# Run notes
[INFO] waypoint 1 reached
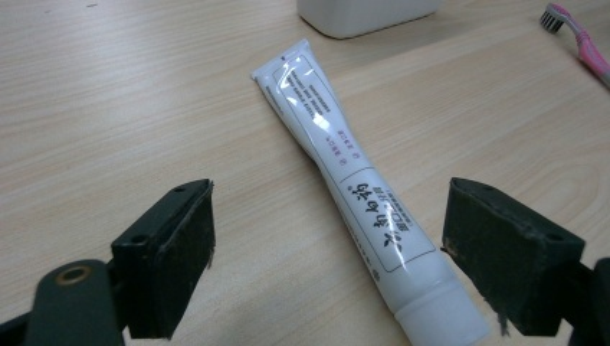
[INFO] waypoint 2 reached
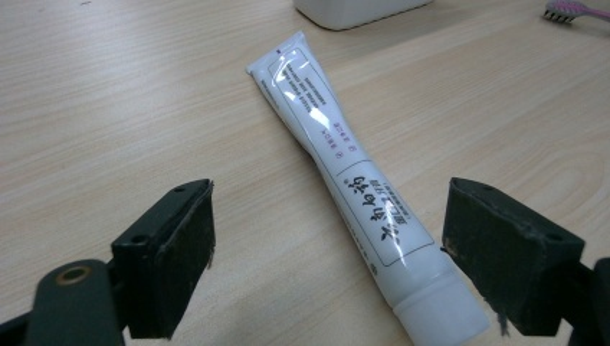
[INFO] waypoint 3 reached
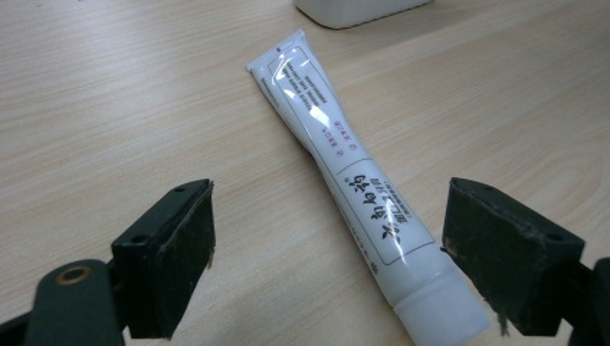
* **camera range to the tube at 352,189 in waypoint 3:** 13 cm
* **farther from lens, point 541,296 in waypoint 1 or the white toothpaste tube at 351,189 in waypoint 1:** the white toothpaste tube at 351,189 in waypoint 1
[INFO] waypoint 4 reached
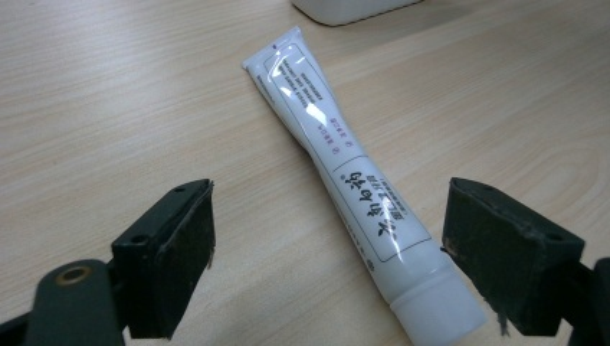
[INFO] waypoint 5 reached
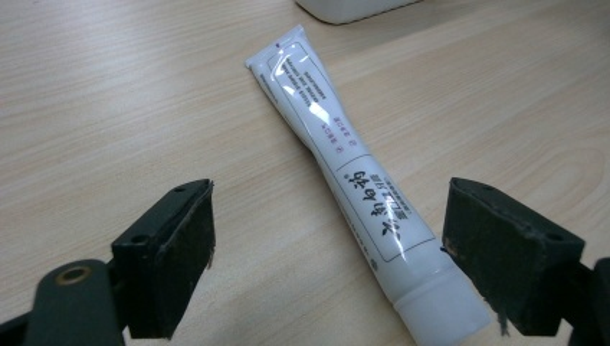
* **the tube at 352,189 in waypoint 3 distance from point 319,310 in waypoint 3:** 5 cm
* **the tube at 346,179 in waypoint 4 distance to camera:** 13 cm
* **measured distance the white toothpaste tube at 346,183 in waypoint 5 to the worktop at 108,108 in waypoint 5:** 15 cm
